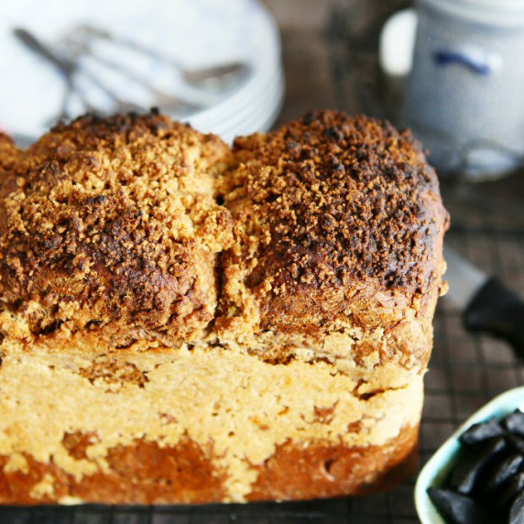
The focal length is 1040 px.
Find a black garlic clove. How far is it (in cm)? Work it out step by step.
Position in the image: (474, 464)
Edge pixels: (453, 488), (501, 437)
Size in the image = sqrt((501 - 453)^2 + (488 - 437)^2) = 70 px
Physical size ≈ 2.9 cm
Depth = focal length * physical size / size in the image = 1040 * 2.9 / 70 = 43.1 cm
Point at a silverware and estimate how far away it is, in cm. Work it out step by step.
Position in the image: (187, 75)
Edge pixels: (77, 29), (240, 82)
Size in the image = sqrt((240 - 77)^2 + (82 - 29)^2) = 171 px
Physical size ≈ 10.1 cm
Depth = focal length * physical size / size in the image = 1040 * 10.1 / 171 = 61.4 cm
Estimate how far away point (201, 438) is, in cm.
42.0
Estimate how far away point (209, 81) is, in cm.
60.7
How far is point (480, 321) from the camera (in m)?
0.509
